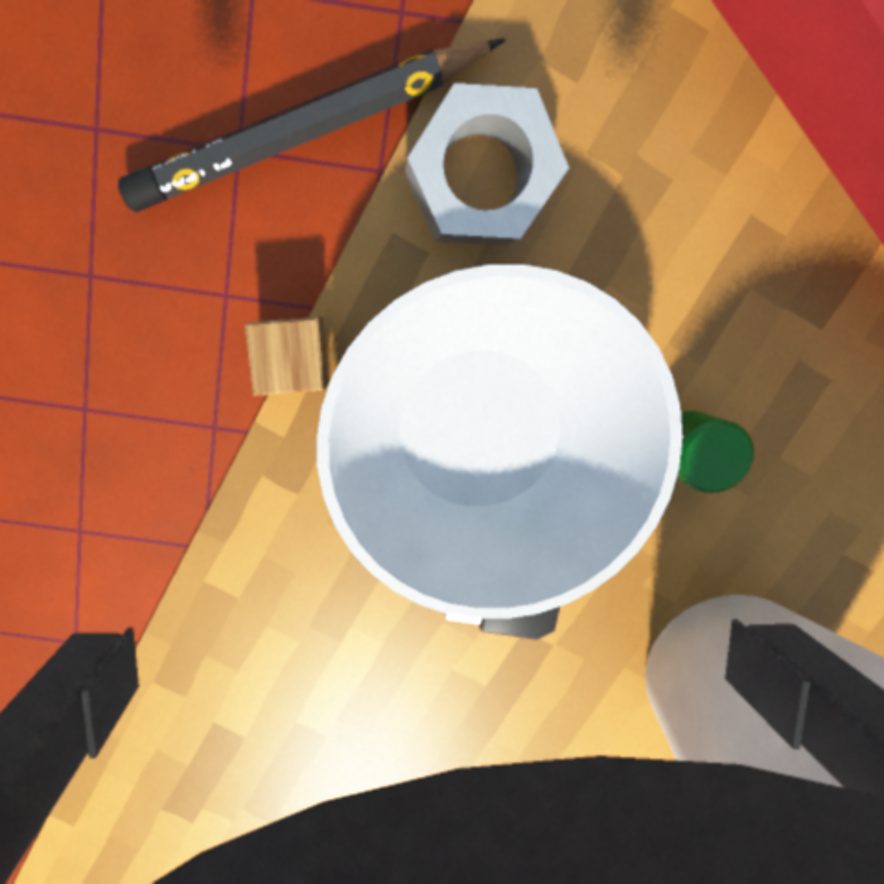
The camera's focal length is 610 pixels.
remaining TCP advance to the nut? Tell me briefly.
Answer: 9.5 centimeters from the fingertips.
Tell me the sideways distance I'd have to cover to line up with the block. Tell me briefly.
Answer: Close to 3.4 centimeters left.
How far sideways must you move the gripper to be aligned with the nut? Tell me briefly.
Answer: Looks like 3.1 centimeters right.
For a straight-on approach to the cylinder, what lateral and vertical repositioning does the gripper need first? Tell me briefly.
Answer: Move 9.4 centimeters right and 1.3 centimeters up.
